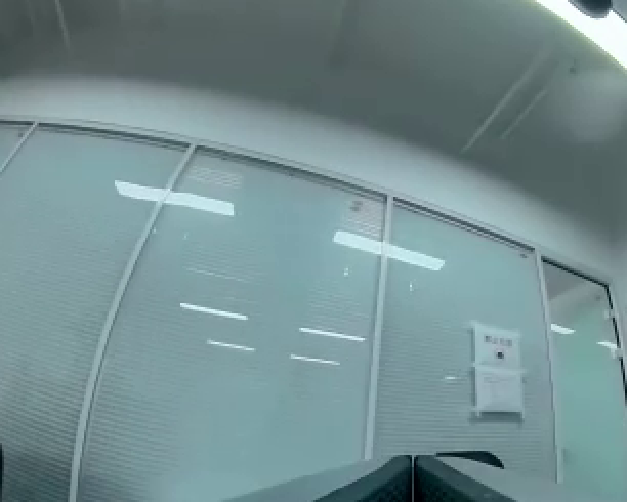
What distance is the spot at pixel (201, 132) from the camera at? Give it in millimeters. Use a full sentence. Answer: Along the camera's viewing axis, the spot at pixel (201, 132) is 1898 mm out.
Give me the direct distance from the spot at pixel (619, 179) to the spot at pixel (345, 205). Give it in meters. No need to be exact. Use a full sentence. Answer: Going straight from the spot at pixel (619, 179) to the spot at pixel (345, 205) covers 3.10 m.
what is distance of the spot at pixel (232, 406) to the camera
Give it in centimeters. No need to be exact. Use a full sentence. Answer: The estimated depth of the spot at pixel (232, 406) from the camera is 118 cm.
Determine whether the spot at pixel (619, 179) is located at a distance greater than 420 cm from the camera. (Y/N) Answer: N
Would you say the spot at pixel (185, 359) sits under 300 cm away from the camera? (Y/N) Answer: Y
